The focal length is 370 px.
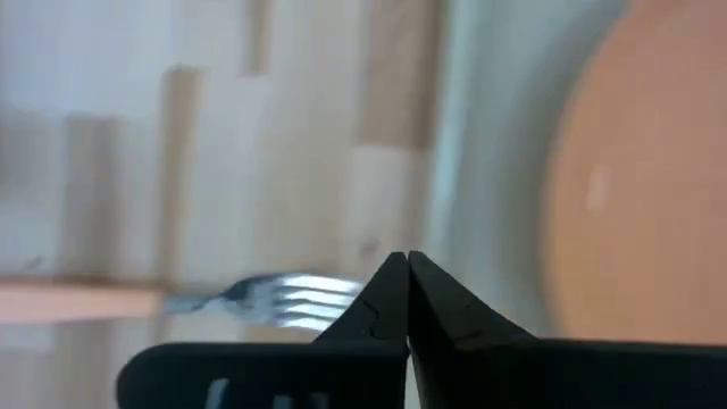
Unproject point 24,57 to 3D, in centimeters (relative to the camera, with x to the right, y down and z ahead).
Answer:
(-14.2, -6.1, 15.1)

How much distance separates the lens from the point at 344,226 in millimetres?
161

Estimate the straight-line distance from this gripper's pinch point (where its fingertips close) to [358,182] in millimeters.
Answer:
60

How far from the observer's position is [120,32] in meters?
0.152

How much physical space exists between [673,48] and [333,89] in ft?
0.486

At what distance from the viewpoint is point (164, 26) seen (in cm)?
15.2

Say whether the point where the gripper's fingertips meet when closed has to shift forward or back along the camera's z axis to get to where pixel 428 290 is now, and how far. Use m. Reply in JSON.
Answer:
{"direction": "back", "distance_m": 0.031}

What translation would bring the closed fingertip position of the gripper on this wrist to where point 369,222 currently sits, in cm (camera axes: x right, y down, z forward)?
(-1.0, -1.2, 5.2)

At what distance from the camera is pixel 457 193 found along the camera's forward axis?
0.161 m

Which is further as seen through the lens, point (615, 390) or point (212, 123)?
point (212, 123)

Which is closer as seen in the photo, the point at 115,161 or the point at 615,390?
the point at 615,390

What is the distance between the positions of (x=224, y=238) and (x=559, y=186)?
0.148 meters

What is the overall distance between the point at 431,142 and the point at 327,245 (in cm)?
6.3

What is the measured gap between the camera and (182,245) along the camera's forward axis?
15.9 cm

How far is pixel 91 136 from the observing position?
15.4cm

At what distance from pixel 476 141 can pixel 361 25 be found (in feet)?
0.227

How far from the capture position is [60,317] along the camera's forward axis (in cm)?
15.0

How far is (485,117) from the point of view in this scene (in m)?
0.159

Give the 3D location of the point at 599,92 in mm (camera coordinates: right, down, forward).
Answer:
(101, -49, 159)

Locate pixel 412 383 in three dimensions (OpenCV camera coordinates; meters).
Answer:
(0.020, 0.077, 0.160)

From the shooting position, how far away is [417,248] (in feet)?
0.534

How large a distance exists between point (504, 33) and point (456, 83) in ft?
0.098

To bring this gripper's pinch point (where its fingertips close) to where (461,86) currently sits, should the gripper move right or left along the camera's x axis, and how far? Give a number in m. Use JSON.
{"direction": "right", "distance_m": 0.030}

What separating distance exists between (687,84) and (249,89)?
0.623 feet

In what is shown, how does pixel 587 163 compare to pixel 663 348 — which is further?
pixel 587 163
